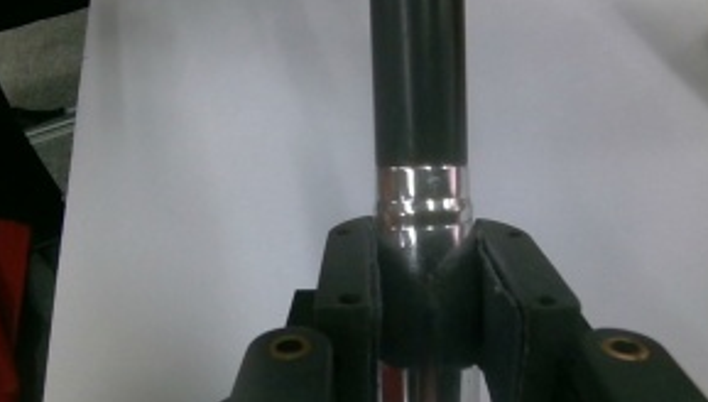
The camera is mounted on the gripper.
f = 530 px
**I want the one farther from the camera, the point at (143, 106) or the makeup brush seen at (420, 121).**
The point at (143, 106) is further away.

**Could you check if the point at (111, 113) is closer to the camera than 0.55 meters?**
Yes.

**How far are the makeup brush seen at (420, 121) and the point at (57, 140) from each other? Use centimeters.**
143.8 centimeters

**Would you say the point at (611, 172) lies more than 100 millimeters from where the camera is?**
Yes.

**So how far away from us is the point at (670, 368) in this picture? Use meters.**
It's 0.062 meters away.

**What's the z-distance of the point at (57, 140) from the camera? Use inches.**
Close to 51.8 inches.

